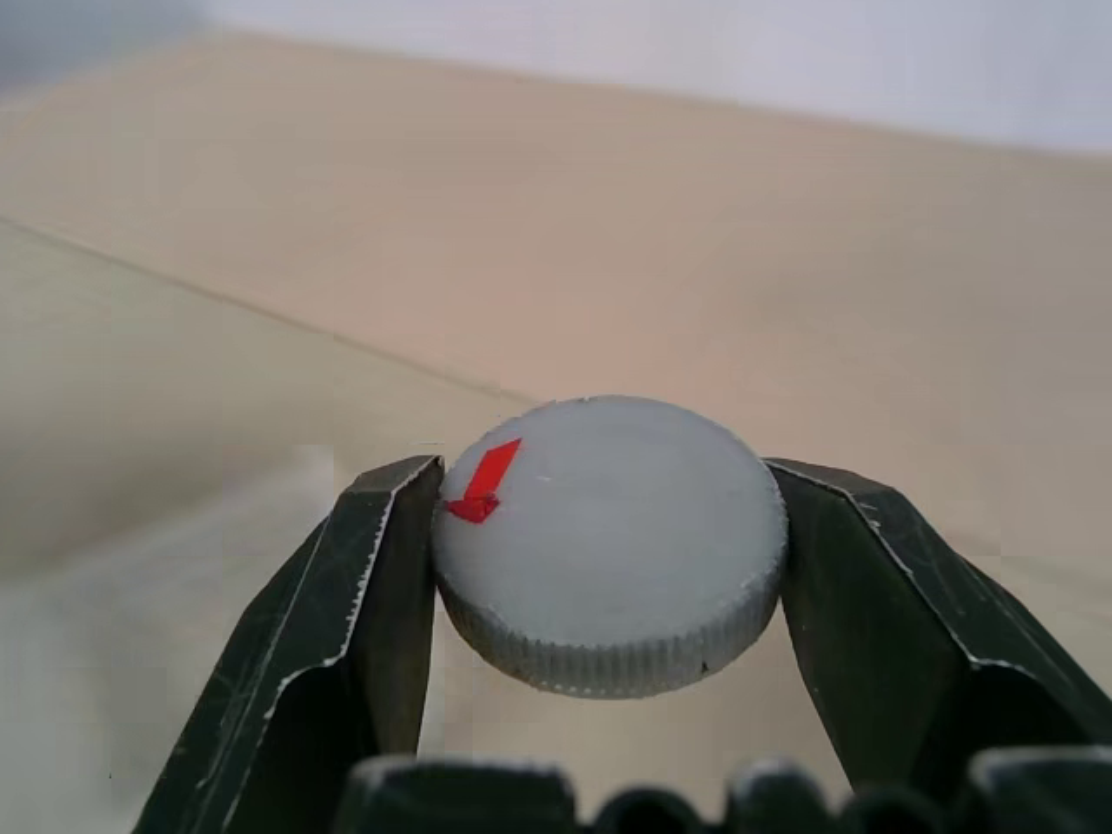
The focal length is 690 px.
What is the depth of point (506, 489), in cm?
9.3
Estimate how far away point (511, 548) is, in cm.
8.5
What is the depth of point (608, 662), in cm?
7.5
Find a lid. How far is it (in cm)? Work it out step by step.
Location: (608, 539)
Edges: (433, 548), (786, 548)
Size in the image = 786 - 433 = 353 px
Physical size ≈ 4.4 cm
Distance = focal length * physical size / size in the image = 690 * 4.4 / 353 = 8.6 cm
